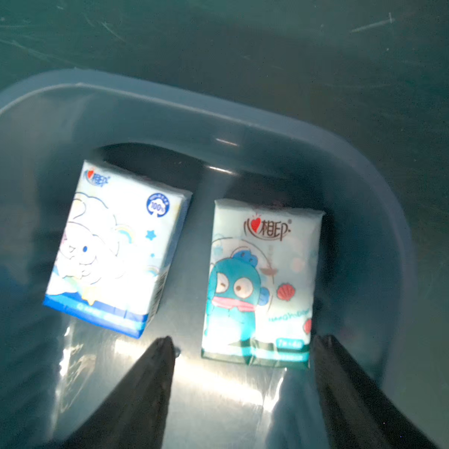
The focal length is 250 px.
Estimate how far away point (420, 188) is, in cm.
14.6
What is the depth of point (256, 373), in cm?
14.9
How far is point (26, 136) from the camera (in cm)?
9.6
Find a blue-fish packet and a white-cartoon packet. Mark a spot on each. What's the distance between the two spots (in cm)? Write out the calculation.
Blue-fish packet: pixel (262, 283), depth: about 11.7 cm
White-cartoon packet: pixel (116, 249), depth: about 12.0 cm
Offset in the image plane: about 7.1 cm
Depth offset = 12.0 - 11.7 = 0.3 cm
Distance = sqrt(offset in the image plane^2 + depth offset^2) = sqrt(7.1^2 + 0.3^2) = 7.1 cm
